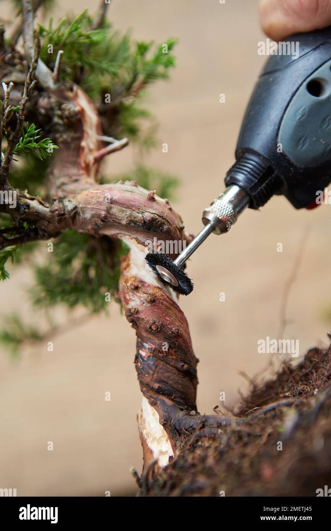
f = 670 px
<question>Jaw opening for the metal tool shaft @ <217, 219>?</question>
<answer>0.01 m</answer>
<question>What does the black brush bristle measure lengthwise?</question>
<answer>0.02 m</answer>
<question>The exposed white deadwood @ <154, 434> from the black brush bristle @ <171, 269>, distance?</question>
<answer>0.05 m</answer>
